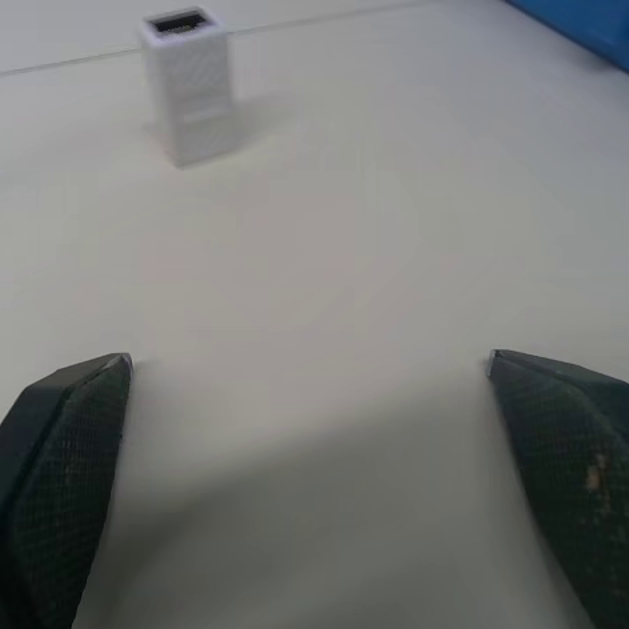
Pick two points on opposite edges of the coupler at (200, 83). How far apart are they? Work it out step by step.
Actual span ≈ 2.0 cm
Edges: (154, 94), (231, 77)
Span in the image = √((231 − 154)² + (94 − 77)²) = 79 px
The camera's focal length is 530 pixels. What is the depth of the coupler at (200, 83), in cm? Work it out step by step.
Depth = focal length × actual span / span in the image = 530 × 2.0 / 79 = 13.4 cm
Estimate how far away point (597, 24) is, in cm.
17.5
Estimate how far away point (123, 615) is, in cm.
7.7
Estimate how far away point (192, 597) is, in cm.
8.0
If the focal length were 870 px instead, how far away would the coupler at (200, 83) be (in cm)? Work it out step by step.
Depth = focal length × actual span / span in the image = 870 × 2.0 / 79 = 22.0 cm
